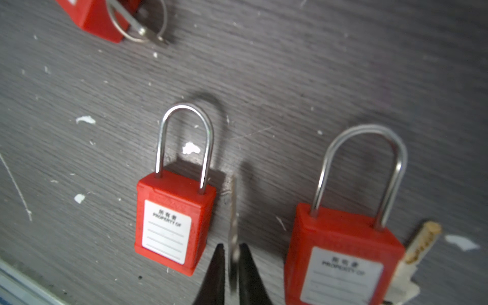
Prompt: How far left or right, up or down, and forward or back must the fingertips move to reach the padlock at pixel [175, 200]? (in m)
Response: Left 0.028 metres, then up 0.029 metres, then forward 0.006 metres

